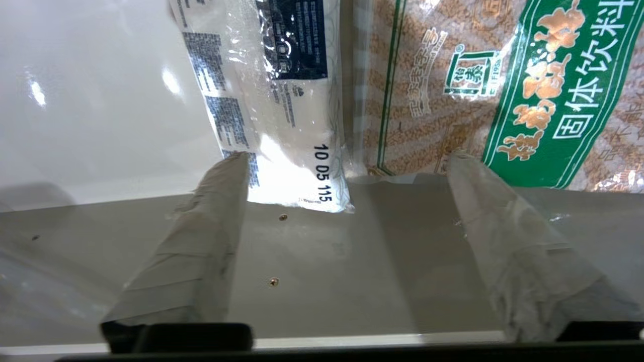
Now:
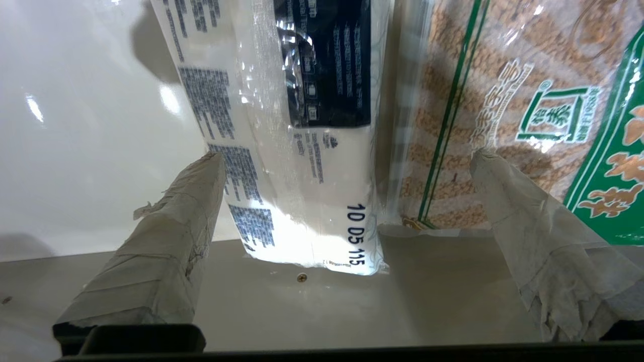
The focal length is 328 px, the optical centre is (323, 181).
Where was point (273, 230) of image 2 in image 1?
[258, 171]
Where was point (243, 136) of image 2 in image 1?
[232, 87]
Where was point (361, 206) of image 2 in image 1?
[325, 146]
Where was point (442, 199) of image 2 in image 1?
[393, 146]
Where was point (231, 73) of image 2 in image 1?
[222, 35]
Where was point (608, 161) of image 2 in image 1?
[514, 111]
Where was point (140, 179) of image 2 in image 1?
[150, 130]
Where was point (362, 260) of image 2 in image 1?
[329, 197]
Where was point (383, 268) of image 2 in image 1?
[350, 209]
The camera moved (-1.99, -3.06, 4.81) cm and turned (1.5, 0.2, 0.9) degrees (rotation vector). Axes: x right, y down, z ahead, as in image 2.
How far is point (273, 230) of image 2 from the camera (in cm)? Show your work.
Same point in image 1: (258, 171)
Lens distortion: small
With the camera's turn undone = (258, 171) rotated by (-1.5, -0.2, -0.9) degrees = (257, 181)
Shift in y = 181 - 230 = -49 px
Pixels from centre = 181 - 181 = 0 px
Depth = (focal length × move down - pixels from centre × move ahead) / shift = (328 × (-3.06) - 0 × 4.81) / (-49) = (-1003.68 - 0) / (-49) = -1003.68 / (-49) = 20.5 cm
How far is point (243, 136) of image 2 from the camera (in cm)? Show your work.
Same point in image 1: (232, 87)
Lens distortion: small
With the camera's turn undone = (232, 87) rotated by (-1.5, -0.2, -0.9) degrees = (230, 98)
Shift in y = 98 - 136 = -38 px
Pixels from centre = 98 - 181 = -83 px
Depth = (focal length × move down - pixels from centre × move ahead) / shift = (328 × (-3.06) - (-83) × 4.81) / (-38) = (-1003.68 - (-399.23)) / (-38) = -604.45 / (-38) = 15.9 cm
